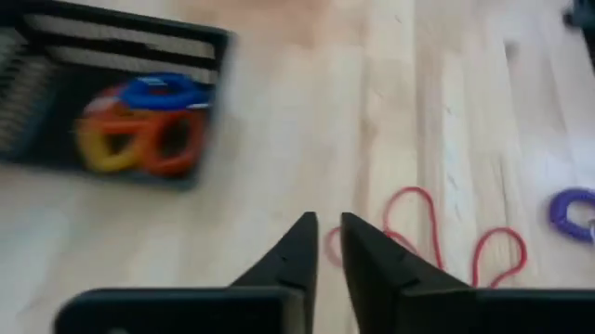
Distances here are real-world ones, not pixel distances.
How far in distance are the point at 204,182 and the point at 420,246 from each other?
0.181 m

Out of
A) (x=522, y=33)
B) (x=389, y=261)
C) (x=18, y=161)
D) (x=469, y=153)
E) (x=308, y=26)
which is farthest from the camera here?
(x=522, y=33)

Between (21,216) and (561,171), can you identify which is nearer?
(21,216)

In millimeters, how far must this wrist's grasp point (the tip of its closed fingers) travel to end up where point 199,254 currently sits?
143

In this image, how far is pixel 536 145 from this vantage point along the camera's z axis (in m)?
0.300

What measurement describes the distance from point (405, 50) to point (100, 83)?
304 millimetres

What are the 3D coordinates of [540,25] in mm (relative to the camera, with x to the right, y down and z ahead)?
(309, -186, 382)

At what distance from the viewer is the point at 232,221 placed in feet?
0.757

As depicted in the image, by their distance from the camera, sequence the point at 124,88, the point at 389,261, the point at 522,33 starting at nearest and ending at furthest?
the point at 389,261 → the point at 124,88 → the point at 522,33

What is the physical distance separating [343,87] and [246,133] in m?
0.108

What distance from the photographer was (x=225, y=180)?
0.243m

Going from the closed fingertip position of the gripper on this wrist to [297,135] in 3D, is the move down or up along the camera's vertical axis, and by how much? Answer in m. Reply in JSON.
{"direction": "up", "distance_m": 0.049}

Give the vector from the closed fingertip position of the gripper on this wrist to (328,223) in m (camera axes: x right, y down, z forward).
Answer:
(0.013, 0.023, 0.130)

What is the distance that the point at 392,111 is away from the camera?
0.963 ft

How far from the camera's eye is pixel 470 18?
37.0 centimetres

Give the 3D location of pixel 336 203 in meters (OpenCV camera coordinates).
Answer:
(0.030, 0.028, 0.247)

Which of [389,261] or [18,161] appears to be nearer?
[389,261]

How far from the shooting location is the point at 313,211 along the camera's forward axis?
24.2 cm

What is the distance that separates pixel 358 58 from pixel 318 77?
0.053 metres

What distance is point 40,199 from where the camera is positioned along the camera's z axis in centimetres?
21.9

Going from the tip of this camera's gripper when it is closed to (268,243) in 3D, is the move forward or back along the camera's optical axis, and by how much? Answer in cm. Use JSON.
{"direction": "forward", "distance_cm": 11.8}

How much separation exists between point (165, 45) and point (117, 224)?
0.481ft

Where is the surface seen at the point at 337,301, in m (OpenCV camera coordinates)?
(0.028, 0.096, 0.217)

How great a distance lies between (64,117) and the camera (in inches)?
9.55

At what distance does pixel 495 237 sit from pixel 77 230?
328 millimetres

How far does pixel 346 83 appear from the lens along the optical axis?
0.301 m
